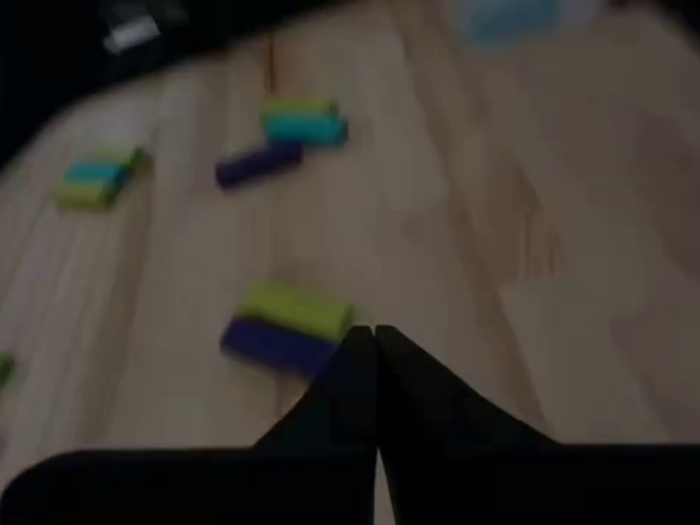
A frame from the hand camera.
### Hey, which is nearer the camera, pixel (409, 107) or pixel (528, 407)?
pixel (528, 407)

### I want to know how far pixel (546, 381) is from the camera. Don't use digits.
two hundred thirty-eight millimetres

### How much distance lies between pixel (79, 239) and pixel (648, 56), point to point? Don't use digits.
four hundred ninety-four millimetres

### Pixel (91, 234) — depth? Don't use digits.
four hundred twenty-three millimetres

### Depth of pixel (648, 56) from the viewer? Don't use digits.
three hundred fifty-eight millimetres

### Give me the depth of pixel (521, 401). Don't use digits.
two hundred thirty-six millimetres

### the depth at pixel (79, 239)? Don't use digits.
four hundred twenty-three millimetres

